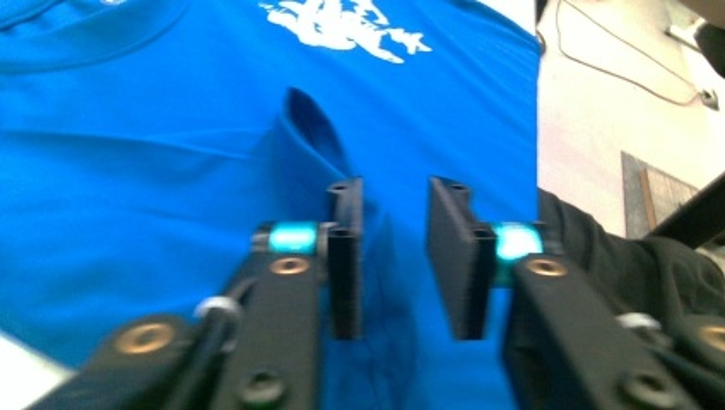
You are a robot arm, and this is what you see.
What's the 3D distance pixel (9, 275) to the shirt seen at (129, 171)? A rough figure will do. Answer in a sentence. The distance from pixel (9, 275) to the shirt seen at (129, 171) is 2 inches.
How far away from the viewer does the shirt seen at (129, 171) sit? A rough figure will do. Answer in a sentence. The range from the camera to the shirt seen at (129, 171) is 5 inches.
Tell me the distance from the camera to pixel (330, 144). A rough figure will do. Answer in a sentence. The depth at pixel (330, 144) is 6 inches.
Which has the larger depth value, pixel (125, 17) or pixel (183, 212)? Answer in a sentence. Of pixel (125, 17) and pixel (183, 212), the more remote from the camera is pixel (125, 17).
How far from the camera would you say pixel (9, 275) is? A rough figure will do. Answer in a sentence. In this image, the depth of pixel (9, 275) is roughly 4 inches.
